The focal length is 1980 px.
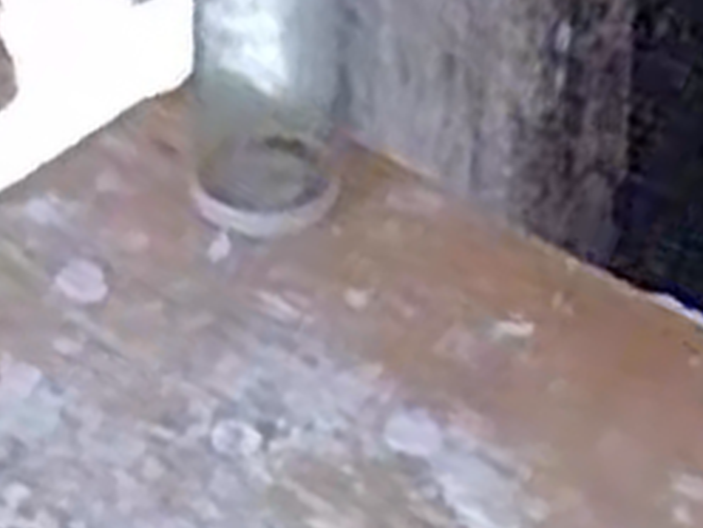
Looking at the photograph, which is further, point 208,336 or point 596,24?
point 596,24

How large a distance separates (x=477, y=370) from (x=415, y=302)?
4.3cm

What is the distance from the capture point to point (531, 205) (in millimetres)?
1080

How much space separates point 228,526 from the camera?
701 millimetres

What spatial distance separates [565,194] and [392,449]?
0.344 m

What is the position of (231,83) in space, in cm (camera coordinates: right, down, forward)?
(-5.0, -7.5, 82.1)

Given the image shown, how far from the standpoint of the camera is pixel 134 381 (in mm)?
754

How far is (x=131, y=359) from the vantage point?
0.765 metres

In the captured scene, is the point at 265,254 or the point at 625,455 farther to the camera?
the point at 265,254

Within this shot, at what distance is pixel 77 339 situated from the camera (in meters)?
0.772

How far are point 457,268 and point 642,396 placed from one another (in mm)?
98

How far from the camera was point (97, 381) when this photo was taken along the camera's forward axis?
2.471 ft

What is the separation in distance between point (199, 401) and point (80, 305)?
7.3cm

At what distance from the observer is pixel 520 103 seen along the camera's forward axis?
1.067m

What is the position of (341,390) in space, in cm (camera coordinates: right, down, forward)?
(-0.4, 4.8, 75.4)

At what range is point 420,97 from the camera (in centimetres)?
125.4

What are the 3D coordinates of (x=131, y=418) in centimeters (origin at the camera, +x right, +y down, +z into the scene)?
(-8.2, 5.8, 73.9)

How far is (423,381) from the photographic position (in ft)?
2.496

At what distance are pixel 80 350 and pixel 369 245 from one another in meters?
0.131

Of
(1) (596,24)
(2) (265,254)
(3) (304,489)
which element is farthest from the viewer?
(1) (596,24)

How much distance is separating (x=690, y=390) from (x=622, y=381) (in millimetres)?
25

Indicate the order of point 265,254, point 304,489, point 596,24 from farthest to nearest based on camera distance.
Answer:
1. point 596,24
2. point 265,254
3. point 304,489
